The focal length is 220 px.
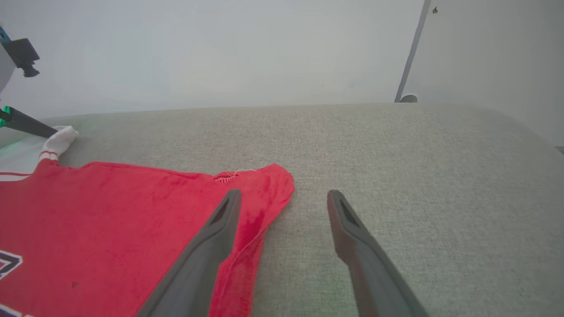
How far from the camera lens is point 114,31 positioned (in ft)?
1.430

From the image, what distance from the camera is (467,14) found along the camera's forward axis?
1.402 feet

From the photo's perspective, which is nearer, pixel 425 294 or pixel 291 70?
pixel 425 294

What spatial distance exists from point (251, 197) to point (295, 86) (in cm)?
38.9

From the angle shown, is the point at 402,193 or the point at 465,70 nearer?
the point at 402,193

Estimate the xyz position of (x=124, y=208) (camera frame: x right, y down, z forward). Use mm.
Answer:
(-143, 32, 196)

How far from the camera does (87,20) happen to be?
0.421 m

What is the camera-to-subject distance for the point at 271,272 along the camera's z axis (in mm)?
156

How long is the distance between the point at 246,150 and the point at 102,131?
0.757 ft

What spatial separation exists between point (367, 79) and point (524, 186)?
0.356 metres

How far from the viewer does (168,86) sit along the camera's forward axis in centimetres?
51.8

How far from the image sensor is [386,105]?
32.9 cm

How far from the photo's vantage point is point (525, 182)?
0.673 feet

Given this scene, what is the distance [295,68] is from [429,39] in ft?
0.983

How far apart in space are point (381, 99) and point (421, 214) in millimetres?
403

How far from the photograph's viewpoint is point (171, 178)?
8.33 inches

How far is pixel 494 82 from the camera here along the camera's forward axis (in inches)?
20.11

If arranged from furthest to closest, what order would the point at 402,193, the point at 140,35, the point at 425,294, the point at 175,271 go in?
the point at 140,35, the point at 402,193, the point at 425,294, the point at 175,271

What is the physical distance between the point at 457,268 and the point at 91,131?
45.4 cm

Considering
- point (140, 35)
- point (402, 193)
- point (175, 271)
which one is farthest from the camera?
point (140, 35)

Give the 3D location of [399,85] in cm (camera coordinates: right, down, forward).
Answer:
(26.6, -20.2, 48.9)

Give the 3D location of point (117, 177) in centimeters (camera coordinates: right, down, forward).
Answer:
(-16.6, 0.3, 21.8)

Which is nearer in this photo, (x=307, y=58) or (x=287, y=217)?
(x=287, y=217)
